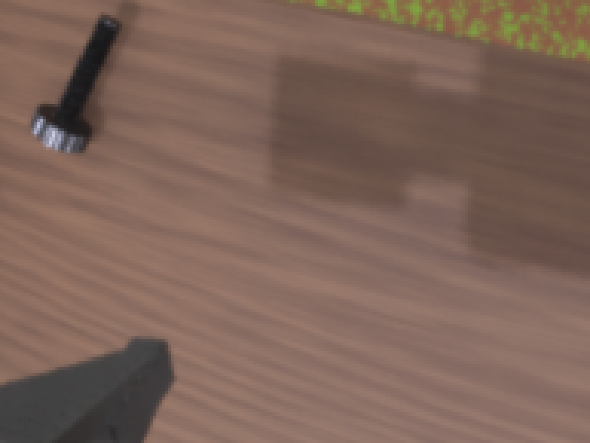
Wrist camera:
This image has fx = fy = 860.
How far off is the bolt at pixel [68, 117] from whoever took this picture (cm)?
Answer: approximately 25.2 cm
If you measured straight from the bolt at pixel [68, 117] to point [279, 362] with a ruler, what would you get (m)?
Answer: approximately 0.094 m
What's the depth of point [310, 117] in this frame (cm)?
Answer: approximately 23.0 cm
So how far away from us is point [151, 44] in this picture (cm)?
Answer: approximately 24.9 cm
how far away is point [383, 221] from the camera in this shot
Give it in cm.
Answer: approximately 22.6 cm
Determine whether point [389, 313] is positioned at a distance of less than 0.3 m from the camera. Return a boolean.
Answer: true
